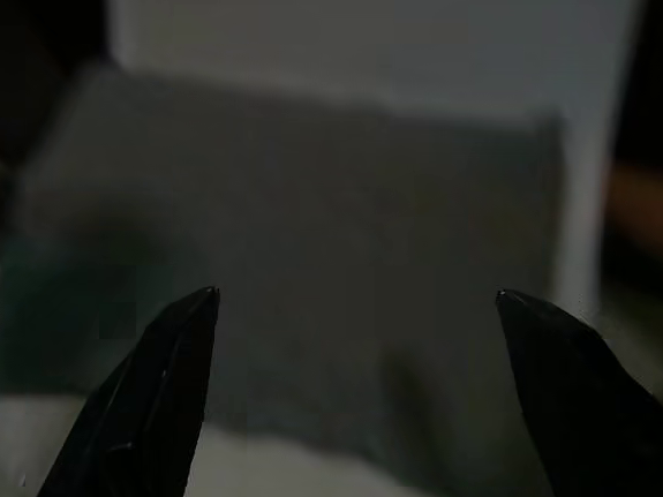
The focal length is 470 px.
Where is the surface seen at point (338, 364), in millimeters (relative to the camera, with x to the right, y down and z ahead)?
(4, 74, 301)

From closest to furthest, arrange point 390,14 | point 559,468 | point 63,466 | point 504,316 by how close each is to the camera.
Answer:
point 63,466, point 559,468, point 504,316, point 390,14

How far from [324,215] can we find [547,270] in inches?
6.20

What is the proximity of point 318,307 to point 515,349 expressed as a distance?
0.213 meters

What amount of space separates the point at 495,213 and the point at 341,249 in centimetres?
11.2

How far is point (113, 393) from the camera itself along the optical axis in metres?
0.073

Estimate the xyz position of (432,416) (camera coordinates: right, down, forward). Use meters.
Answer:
(0.062, 0.103, 0.289)

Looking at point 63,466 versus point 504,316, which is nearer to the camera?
point 63,466

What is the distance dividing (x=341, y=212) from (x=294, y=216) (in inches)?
1.35

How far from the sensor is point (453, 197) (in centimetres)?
33.9

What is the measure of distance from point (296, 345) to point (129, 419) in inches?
9.41

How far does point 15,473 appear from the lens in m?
0.306

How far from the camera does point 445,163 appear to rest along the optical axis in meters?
0.352

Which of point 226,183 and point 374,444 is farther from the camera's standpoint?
point 226,183

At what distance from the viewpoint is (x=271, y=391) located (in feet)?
0.986

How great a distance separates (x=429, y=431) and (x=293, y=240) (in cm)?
15.2

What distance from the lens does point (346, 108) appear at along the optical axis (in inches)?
14.93

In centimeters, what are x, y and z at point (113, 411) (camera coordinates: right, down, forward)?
(-3.3, 2.5, 7.0)

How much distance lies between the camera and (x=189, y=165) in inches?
14.28

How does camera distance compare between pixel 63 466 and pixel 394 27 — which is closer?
pixel 63 466

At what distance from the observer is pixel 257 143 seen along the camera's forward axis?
1.208 feet

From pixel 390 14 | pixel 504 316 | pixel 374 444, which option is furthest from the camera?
pixel 390 14

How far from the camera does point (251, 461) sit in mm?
298
